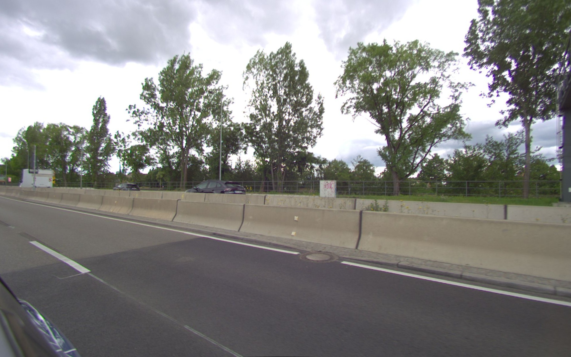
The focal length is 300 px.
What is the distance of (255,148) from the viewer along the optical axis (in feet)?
122

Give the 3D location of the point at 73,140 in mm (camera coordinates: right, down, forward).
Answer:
(-53220, -9103, 75956)

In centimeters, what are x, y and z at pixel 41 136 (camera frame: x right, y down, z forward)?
(-6088, -1022, 7534)

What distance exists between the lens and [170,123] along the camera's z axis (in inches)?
1687

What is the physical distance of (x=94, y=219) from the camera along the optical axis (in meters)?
10.5

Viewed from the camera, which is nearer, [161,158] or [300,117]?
[300,117]

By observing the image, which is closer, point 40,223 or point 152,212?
point 40,223

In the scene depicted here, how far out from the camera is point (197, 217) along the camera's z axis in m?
9.48

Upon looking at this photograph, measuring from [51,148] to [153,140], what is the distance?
44.2 m

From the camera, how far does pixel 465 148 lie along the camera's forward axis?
88.4 feet

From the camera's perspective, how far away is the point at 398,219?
556 cm

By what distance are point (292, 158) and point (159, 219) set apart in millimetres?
26148

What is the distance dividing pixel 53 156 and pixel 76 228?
84.0 m

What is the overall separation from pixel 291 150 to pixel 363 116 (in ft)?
37.8

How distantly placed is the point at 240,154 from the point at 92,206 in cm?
3285

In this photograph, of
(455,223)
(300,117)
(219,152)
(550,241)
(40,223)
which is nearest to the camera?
(550,241)

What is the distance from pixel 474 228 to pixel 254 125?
112 feet

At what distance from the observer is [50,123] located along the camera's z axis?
75.1 metres

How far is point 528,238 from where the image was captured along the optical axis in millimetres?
4342

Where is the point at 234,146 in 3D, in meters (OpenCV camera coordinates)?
(-6.83, -4.35, 43.43)

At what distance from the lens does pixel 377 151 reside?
2853 cm

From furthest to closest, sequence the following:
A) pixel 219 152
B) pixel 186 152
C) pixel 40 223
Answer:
pixel 186 152 → pixel 219 152 → pixel 40 223

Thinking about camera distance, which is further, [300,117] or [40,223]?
[300,117]
